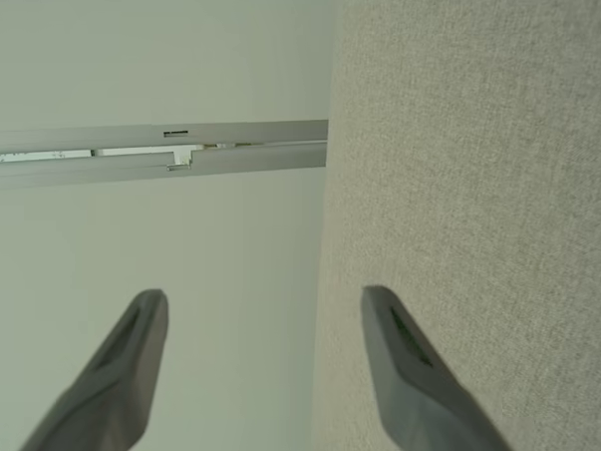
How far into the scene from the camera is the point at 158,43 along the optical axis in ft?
2.11

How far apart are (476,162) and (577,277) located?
68mm

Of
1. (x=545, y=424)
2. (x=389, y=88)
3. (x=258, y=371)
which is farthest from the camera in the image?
(x=258, y=371)

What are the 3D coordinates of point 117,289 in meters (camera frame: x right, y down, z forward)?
(-0.276, 0.096, 0.710)

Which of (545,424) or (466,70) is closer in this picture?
(545,424)

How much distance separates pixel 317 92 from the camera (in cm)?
72.0

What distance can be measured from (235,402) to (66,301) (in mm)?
373

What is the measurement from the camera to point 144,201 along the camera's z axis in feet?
2.27

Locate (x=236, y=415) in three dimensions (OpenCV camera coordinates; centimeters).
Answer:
(-11.8, 35.5, 88.7)

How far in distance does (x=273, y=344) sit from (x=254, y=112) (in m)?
0.40

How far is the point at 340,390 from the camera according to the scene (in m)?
0.42

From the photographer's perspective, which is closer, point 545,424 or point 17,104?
point 545,424

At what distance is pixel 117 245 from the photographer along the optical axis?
0.70 meters

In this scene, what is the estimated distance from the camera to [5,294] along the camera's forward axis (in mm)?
608

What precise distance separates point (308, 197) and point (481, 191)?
558 millimetres

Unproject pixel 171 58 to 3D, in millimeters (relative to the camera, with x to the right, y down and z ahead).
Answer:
(-171, -222, 653)

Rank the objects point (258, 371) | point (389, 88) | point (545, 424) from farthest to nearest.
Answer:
point (258, 371), point (389, 88), point (545, 424)

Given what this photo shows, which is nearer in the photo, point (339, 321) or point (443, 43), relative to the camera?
point (443, 43)

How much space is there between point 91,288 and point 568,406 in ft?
2.13

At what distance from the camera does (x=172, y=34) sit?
644 mm

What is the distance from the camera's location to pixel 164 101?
2.200 ft

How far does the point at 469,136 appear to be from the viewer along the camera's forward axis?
8.85 inches

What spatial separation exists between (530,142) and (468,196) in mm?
41
